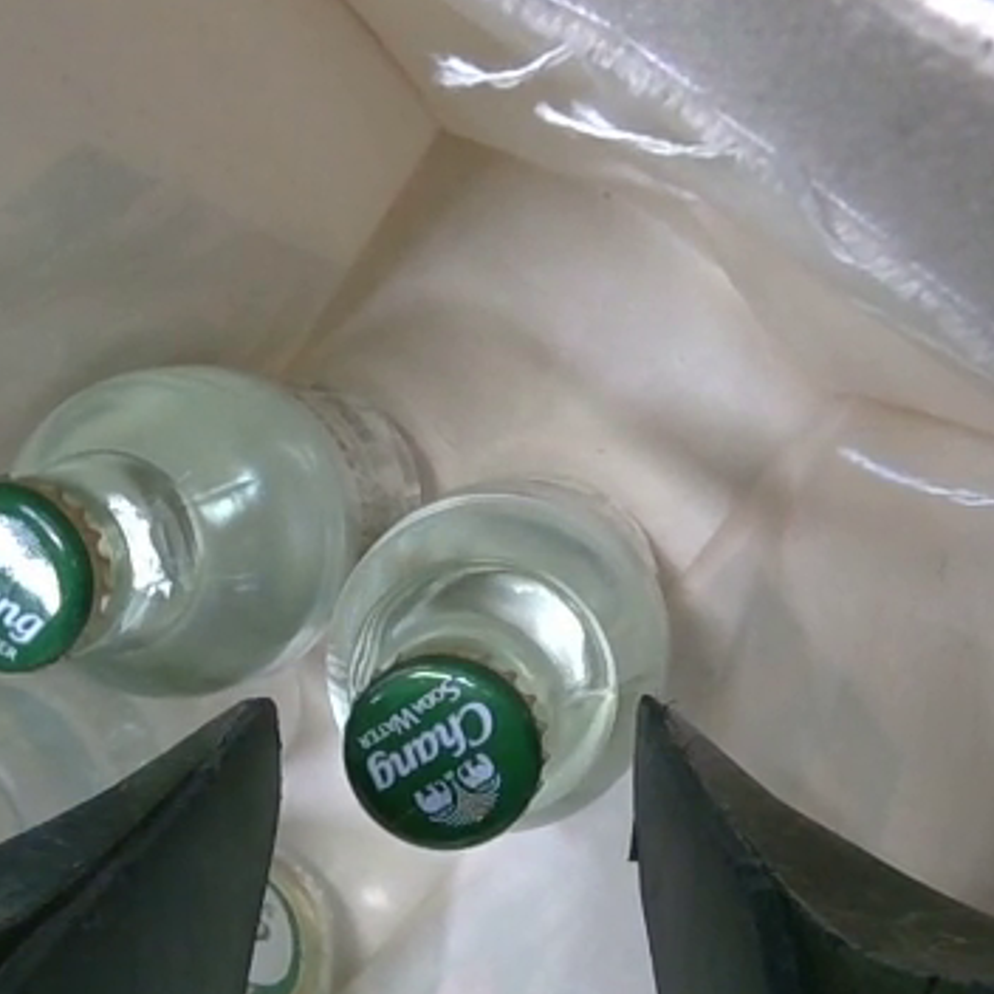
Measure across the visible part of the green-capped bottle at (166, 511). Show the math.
Real span ≈ 6.0 cm
Opposite edges: (138, 690), (189, 369)
Span in the image = √((189 − 138)² + (690 − 369)²) = 325 px
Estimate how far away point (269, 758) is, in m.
0.143
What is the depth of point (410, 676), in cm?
15.0
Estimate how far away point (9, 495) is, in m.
0.152
